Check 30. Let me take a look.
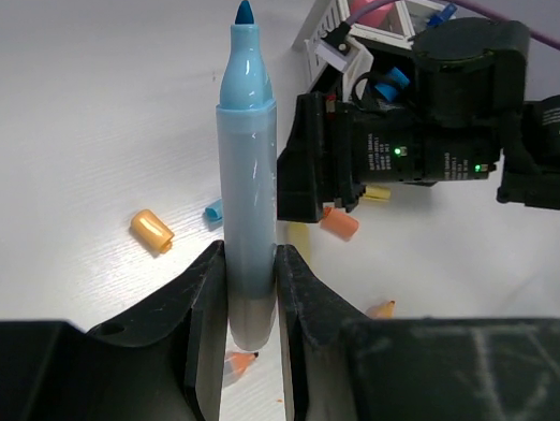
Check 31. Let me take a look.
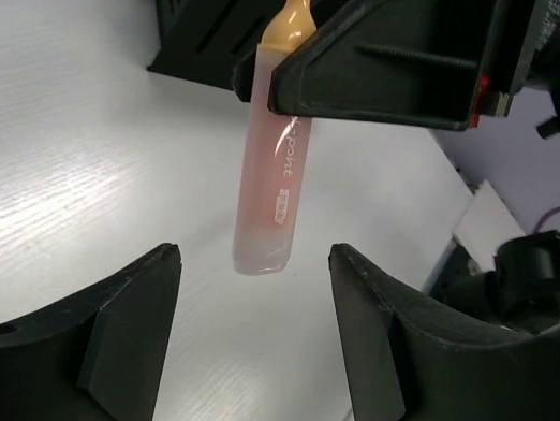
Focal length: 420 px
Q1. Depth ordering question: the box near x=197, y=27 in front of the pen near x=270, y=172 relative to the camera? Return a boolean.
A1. False

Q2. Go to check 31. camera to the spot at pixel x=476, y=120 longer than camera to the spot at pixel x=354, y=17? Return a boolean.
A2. True

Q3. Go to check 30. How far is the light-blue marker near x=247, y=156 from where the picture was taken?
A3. It's 115 millimetres away.

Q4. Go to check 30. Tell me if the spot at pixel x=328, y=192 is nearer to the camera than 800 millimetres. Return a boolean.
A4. True

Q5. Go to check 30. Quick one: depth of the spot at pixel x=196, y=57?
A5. That's 541 millimetres.

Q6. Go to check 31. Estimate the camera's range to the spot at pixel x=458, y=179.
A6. It's about 667 millimetres away.

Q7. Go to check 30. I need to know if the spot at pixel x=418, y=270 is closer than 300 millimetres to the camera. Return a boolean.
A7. False

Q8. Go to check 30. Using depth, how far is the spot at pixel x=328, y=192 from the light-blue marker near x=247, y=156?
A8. ~238 millimetres

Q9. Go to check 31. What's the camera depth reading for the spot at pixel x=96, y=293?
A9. The camera is 95 millimetres from the spot at pixel x=96, y=293.

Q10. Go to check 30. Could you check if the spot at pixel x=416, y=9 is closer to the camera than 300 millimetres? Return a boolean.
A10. False

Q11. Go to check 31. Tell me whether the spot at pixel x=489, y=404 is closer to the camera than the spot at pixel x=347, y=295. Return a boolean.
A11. True

